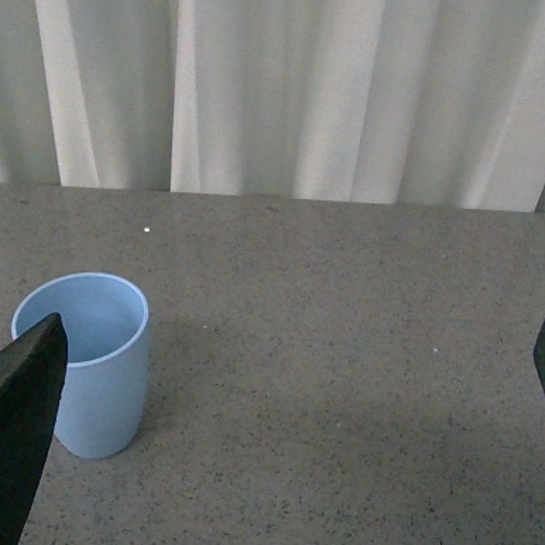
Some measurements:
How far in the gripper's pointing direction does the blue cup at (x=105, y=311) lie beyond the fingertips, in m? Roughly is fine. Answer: 0.22 m.
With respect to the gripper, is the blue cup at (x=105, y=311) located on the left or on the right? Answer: Left.
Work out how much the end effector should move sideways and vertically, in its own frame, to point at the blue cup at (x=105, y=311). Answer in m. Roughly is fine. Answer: Left: 0.10 m, down: 0.18 m.
